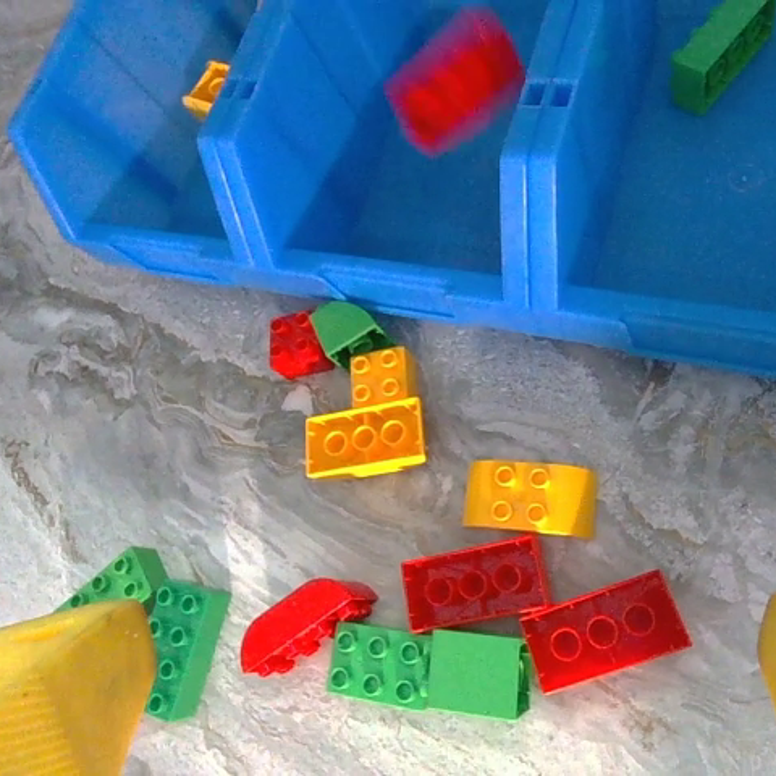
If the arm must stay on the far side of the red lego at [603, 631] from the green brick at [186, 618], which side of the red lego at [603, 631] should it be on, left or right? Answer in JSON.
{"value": "right"}
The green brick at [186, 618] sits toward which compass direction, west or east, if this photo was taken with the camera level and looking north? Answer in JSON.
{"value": "west"}
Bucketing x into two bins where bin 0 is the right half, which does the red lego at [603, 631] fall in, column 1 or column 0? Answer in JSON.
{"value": "column 0"}
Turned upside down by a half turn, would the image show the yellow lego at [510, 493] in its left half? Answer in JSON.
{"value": "yes"}
